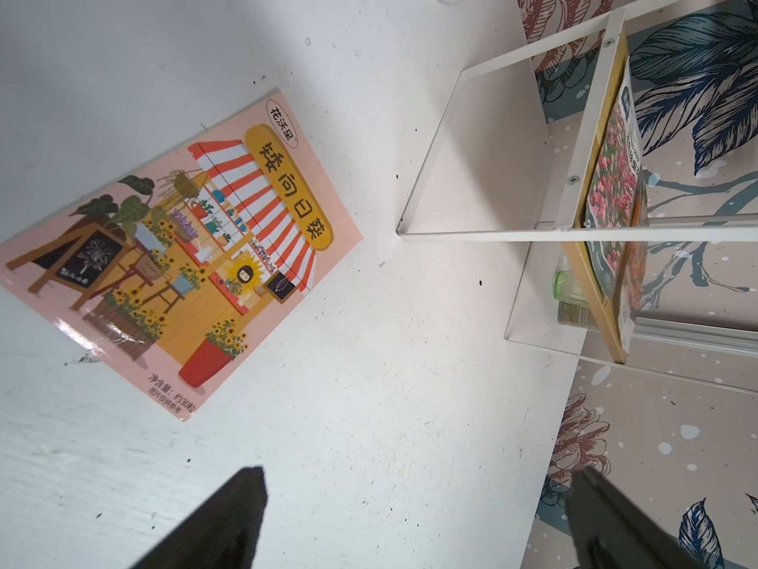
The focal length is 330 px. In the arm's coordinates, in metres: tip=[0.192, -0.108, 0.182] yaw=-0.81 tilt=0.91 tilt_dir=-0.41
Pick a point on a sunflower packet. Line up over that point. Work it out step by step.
Sunflower packet: pixel (169, 256)
Going straight down, the gripper lands at: (202, 349)
Offset right in the picture ≈ -0.012 m
Offset up in the picture ≈ 0.054 m
Picture right, in the arm's axes = (cos(yaw), sin(yaw)) = (cos(-0.81), sin(-0.81)) = (0.689, -0.724)
Picture up, in the arm's axes = (-sin(yaw), cos(yaw)) = (0.724, 0.689)
Move = offset right × picture right + offset up × picture up = -0.012 × (0.689, -0.724) + 0.054 × (0.724, 0.689) = (0.031, 0.046) m
New position = tip + move = (0.192, -0.108) + (0.031, 0.046) = (0.223, -0.062) m
Length of the move = √(0.031² + 0.046²) = 0.055 m
Lined up to begin with (within 0.02 m)? 0.055 ≥ 0.02, so no
